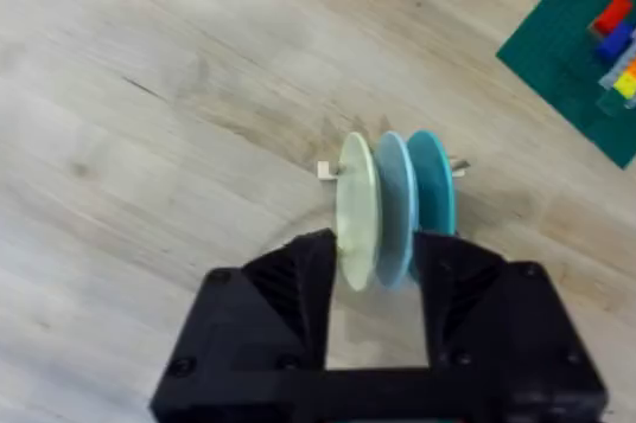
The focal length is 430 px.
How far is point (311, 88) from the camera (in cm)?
37.5
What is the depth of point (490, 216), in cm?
39.2
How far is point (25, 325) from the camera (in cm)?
35.3
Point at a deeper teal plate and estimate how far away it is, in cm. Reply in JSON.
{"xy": [428, 155], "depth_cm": 28.5}
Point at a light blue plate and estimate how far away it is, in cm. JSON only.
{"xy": [392, 154], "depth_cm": 29.5}
